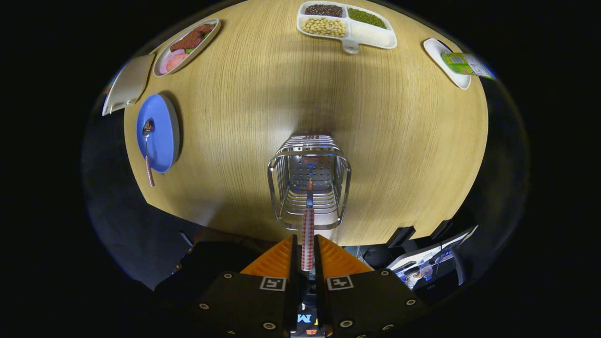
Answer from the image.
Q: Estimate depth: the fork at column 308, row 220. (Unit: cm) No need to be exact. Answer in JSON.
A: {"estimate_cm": 14}
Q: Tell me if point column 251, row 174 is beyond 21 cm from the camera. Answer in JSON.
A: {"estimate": true}
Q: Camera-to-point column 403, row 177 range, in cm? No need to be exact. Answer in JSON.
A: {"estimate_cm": 24}
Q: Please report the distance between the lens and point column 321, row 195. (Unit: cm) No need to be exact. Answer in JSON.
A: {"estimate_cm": 24}
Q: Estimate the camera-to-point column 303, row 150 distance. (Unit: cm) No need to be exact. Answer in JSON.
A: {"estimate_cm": 14}
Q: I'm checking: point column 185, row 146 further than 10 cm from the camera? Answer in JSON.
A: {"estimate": true}
